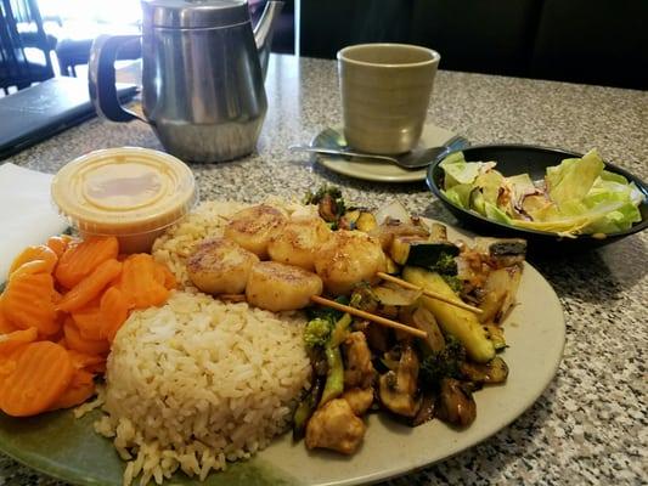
<question>How wide is the plastic sauce cup near (124, 195), for grasping purposes?
[a] 0.041 m
[b] 0.085 m</question>
<answer>[b]</answer>
<question>Tell me the actual length of the grilled scallop near (281, 286).
[a] 0.025 m
[b] 0.038 m</question>
<answer>[b]</answer>
<question>Is the green ceramic mug near (386, 95) or the wooden skewer near (368, 316) the nearer one?
[a] the wooden skewer
[b] the green ceramic mug</question>
<answer>[a]</answer>
<question>I'm curious how wide the green ceramic mug near (386, 95) is.
[a] 0.130 m
[b] 0.055 m
[c] 0.084 m</question>
<answer>[c]</answer>
<question>I need the width of the wooden skewer near (368, 316). (Unit: m)</question>
<answer>0.003 m</answer>
